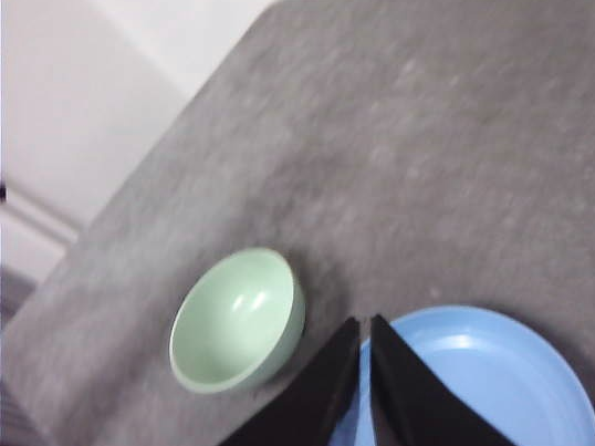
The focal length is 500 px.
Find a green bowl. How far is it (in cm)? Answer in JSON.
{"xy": [238, 320], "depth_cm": 50.8}
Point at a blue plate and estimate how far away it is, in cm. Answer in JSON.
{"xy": [498, 393], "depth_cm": 35.3}
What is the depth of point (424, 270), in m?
0.45
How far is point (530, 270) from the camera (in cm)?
40.0
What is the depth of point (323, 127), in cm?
64.8
